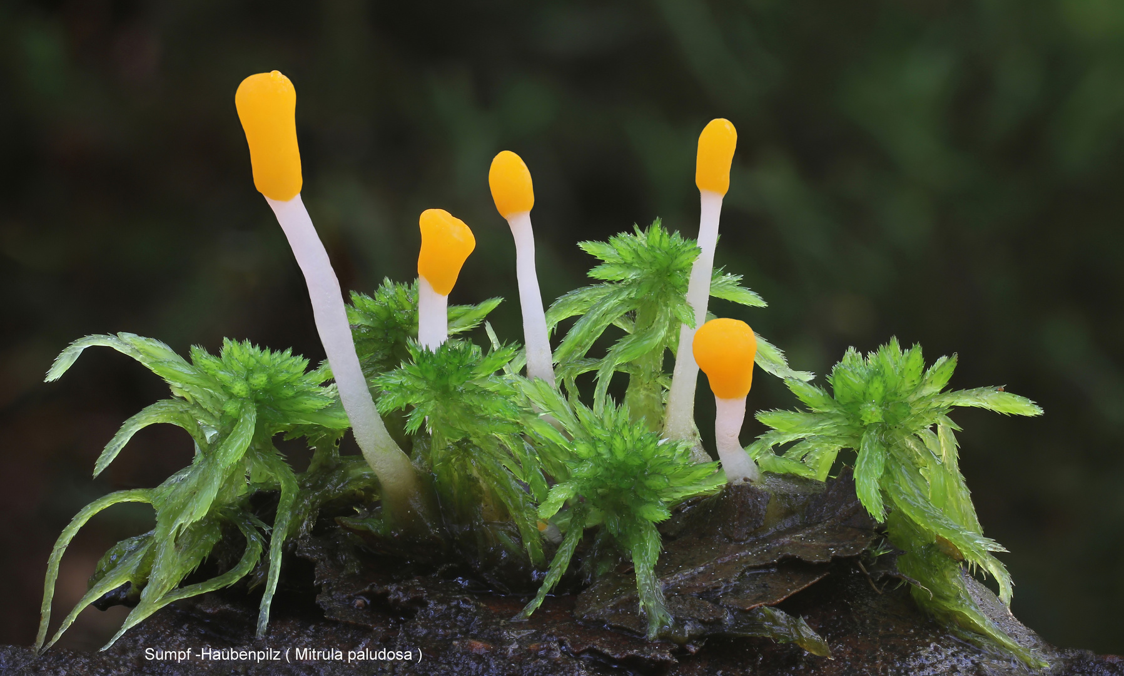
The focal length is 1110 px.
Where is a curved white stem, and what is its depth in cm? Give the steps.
Location: (342, 348)
Endpoints: (288, 201), (396, 492)
Size in the image = √((396 - 288)² + (492 - 201)²) = 310 px
True size ≈ 2.9 cm
Depth = focal length × true size / size in the image = 1110 × 2.9 / 310 = 10.4 cm
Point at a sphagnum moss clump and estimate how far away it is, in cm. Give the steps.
Location: (521, 422)
Endpoints: (49, 375), (1034, 409)
Size in the image = √((1034 - 49)² + (409 - 375)²) = 986 px
True size ≈ 9.5 cm
Depth = focal length × true size / size in the image = 1110 × 9.5 / 986 = 10.7 cm
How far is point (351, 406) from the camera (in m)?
0.10
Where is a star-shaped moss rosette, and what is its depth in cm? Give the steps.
Location: (902, 469)
Endpoints: (836, 365), (1029, 663)
Size in the image = √((1029 - 836)² + (663 - 365)²) = 355 px
True size ≈ 3.4 cm
Depth = focal length × true size / size in the image = 1110 × 3.4 / 355 = 10.6 cm
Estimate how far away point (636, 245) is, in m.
0.12
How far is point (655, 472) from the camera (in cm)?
10.2
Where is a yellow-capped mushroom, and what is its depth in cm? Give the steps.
Location: (700, 273)
Endpoints: (697, 459), (720, 118)
Size in the image = √((720 - 697)² + (459 - 118)²) = 342 px
True size ≈ 3.6 cm
Depth = focal length × true size / size in the image = 1110 × 3.6 / 342 = 11.7 cm
